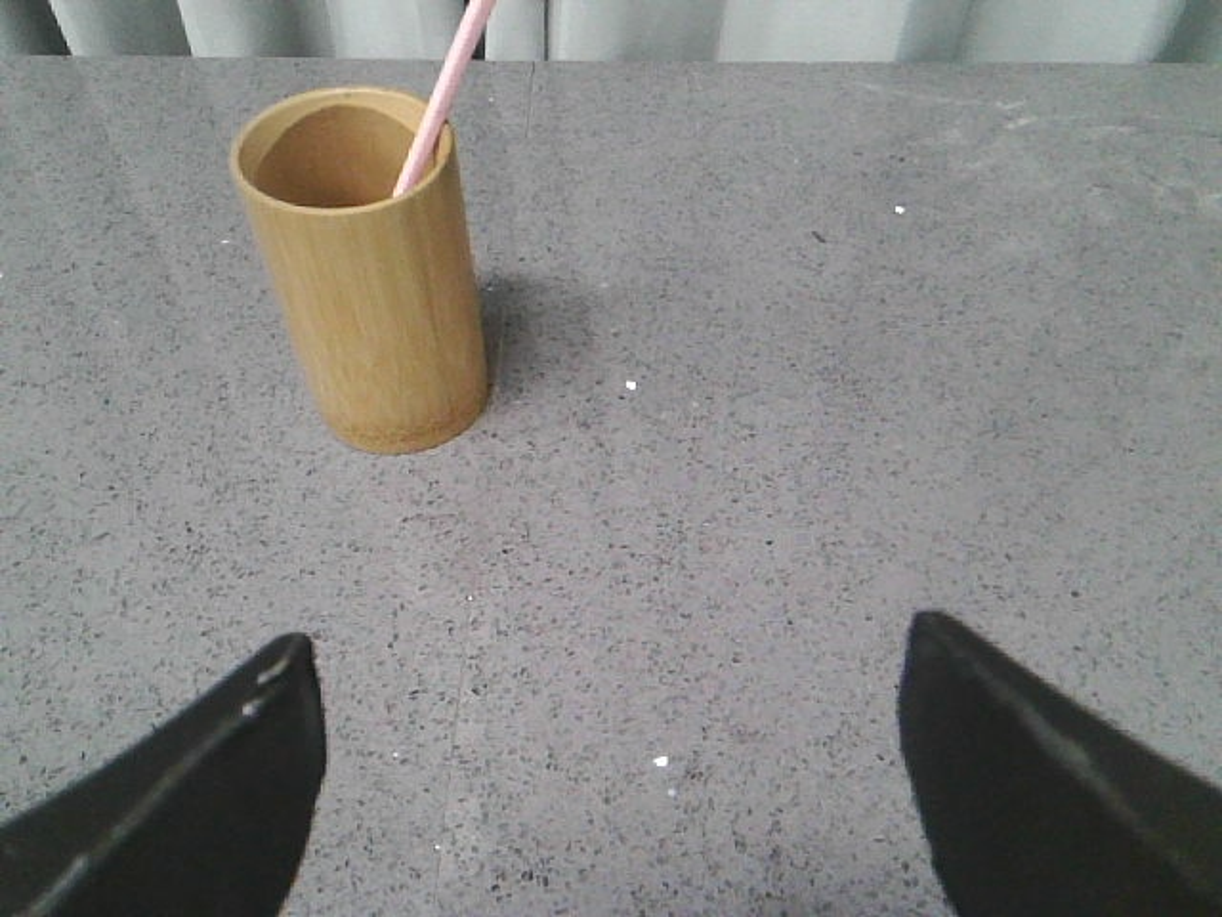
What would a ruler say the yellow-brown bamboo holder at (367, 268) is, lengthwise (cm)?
14.4
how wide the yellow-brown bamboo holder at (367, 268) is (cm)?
7.1
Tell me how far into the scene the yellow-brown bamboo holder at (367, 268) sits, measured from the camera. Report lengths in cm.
32.6
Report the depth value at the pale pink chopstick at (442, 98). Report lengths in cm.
33.6
